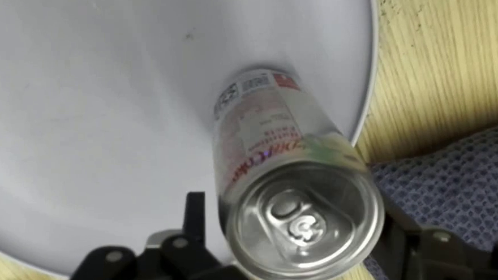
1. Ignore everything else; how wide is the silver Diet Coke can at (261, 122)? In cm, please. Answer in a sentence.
The silver Diet Coke can at (261, 122) has a width of 5.3 cm.
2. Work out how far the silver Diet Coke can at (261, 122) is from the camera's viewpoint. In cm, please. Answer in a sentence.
From the lens, the silver Diet Coke can at (261, 122) is about 15.9 cm away.
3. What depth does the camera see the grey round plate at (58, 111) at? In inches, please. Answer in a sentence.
The z-distance from the camera to the grey round plate at (58, 111) is 9.0 in.
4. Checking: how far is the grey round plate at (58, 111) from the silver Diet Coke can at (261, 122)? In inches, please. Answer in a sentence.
Taking depth into account, the grey round plate at (58, 111) and the silver Diet Coke can at (261, 122) are 5.0 in apart.
